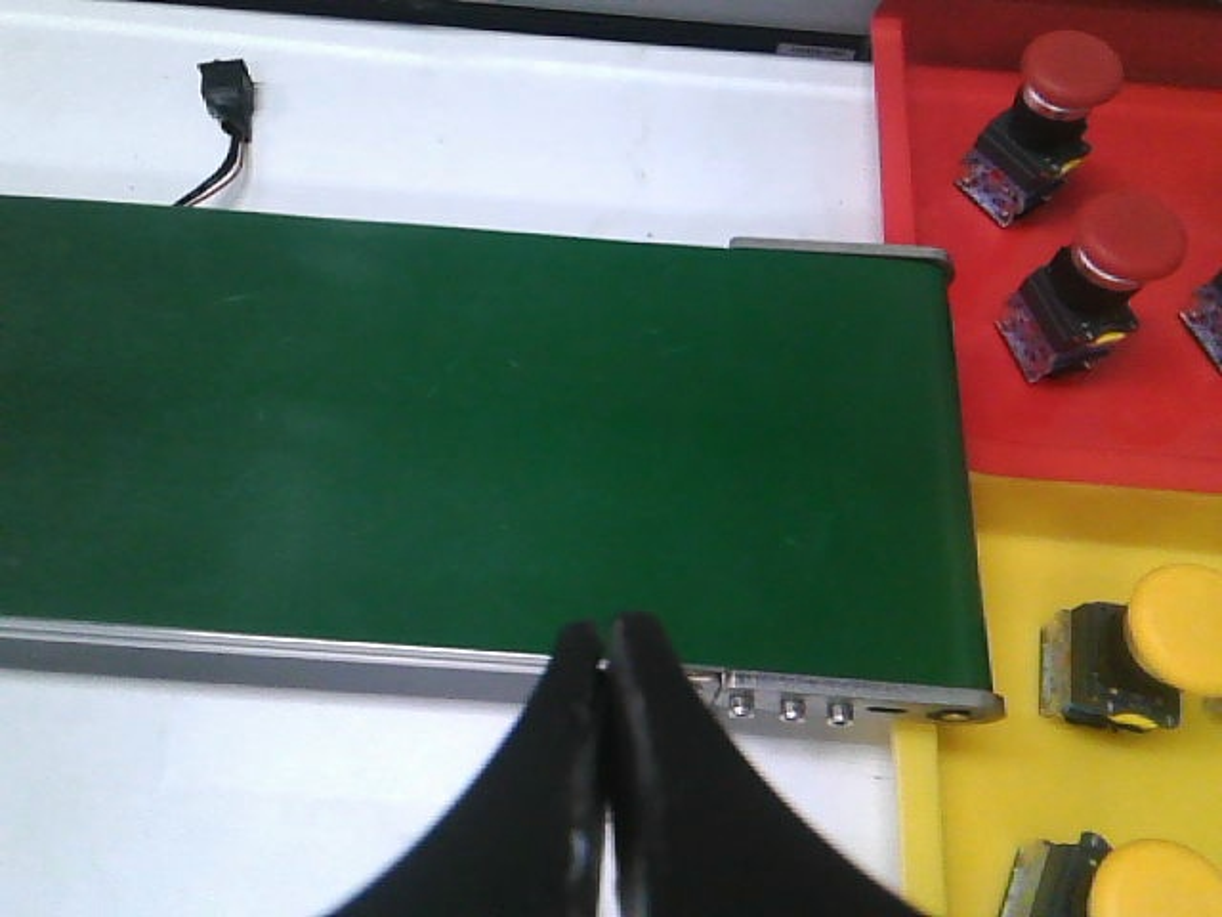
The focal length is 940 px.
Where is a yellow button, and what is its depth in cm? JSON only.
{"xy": [1173, 621], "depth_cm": 26.7}
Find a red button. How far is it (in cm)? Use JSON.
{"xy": [1072, 67], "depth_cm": 36.1}
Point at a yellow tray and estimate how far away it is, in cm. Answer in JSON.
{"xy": [1020, 778], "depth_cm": 32.0}
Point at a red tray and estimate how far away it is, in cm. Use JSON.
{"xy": [1135, 421], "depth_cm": 38.0}
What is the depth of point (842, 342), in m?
0.316
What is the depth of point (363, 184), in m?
0.428
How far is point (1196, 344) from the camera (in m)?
0.396
